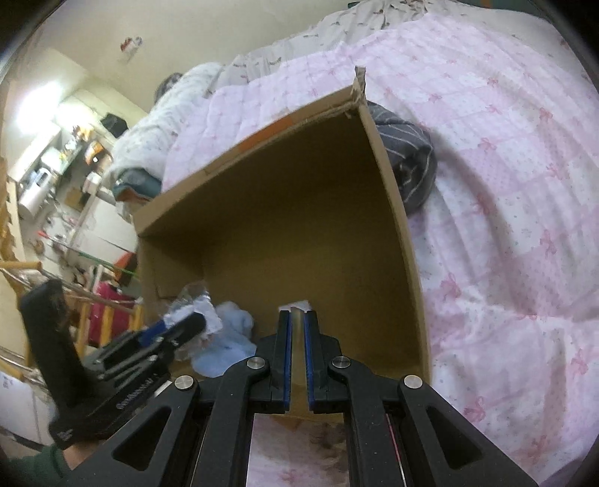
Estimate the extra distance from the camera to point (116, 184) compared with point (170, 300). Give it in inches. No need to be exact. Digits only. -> 7
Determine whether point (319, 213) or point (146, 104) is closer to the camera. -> point (319, 213)
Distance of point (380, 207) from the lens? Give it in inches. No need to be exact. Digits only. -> 8
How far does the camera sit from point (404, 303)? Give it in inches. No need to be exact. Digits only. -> 7
